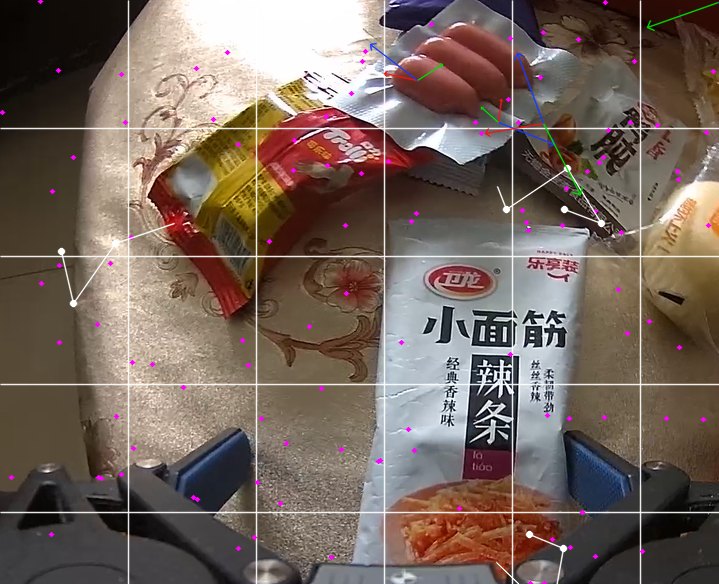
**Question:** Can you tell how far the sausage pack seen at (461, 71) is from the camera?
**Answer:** About 16.1 centimetres.

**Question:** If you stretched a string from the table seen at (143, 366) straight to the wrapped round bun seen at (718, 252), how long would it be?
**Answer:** About 20.4 centimetres.

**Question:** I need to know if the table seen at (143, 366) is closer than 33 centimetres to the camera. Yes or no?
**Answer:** Yes.

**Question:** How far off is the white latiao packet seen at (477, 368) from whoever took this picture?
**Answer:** About 13.2 centimetres.

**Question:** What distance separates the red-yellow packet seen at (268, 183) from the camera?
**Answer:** About 15.3 centimetres.

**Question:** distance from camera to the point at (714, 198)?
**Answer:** About 12.7 centimetres.

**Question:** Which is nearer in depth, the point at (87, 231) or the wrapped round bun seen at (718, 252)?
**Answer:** The wrapped round bun seen at (718, 252).

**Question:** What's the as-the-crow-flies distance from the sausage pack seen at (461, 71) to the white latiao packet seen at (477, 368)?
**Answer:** About 11.1 centimetres.

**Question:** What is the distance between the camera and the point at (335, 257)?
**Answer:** About 16.7 centimetres.

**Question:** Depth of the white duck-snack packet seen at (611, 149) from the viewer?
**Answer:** About 16.6 centimetres.

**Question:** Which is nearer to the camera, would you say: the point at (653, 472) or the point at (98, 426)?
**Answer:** The point at (653, 472).

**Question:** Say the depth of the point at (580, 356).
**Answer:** About 14.7 centimetres.

